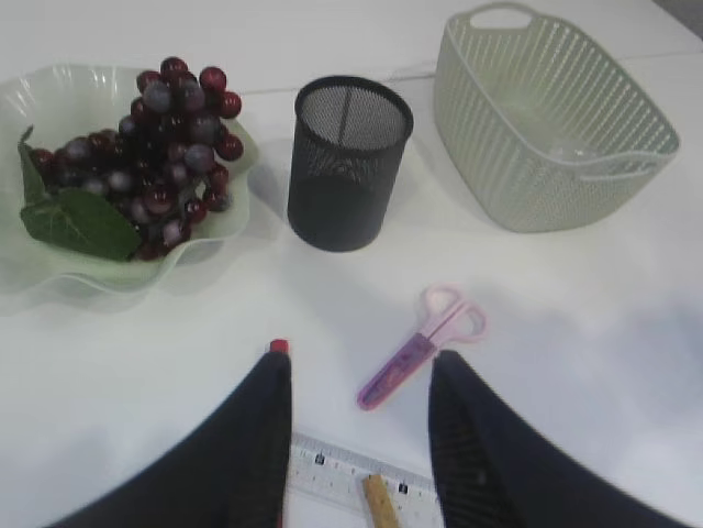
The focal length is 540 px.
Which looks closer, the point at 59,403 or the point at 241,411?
the point at 241,411

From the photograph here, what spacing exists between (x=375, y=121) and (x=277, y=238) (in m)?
0.118

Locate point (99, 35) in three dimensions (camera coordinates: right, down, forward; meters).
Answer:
(-0.255, -0.211, 0.550)

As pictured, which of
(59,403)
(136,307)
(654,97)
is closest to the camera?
(59,403)

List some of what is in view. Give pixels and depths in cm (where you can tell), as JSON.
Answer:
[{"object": "pale green basket", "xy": [549, 132], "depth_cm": 56.2}, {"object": "clear ruler", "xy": [342, 474]}, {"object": "gold glue stick", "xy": [381, 501], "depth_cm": 30.3}, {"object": "black mesh pen holder", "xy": [346, 165]}]

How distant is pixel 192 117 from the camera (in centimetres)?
35.1

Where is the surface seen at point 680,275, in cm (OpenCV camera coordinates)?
(28.2, 2.6, 47.0)

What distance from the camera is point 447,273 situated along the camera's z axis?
42.9cm

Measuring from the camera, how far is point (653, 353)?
1.348 feet

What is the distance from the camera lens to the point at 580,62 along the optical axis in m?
0.531

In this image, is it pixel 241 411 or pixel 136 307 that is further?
pixel 136 307

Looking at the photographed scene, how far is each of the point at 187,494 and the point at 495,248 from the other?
1.356 feet

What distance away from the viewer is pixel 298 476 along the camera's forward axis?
1.014 feet

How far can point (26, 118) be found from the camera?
16.03 inches

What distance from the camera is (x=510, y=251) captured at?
455mm

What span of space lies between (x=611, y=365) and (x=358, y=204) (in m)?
0.219

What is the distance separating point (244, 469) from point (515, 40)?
554 millimetres

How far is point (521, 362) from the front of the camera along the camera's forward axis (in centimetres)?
38.7
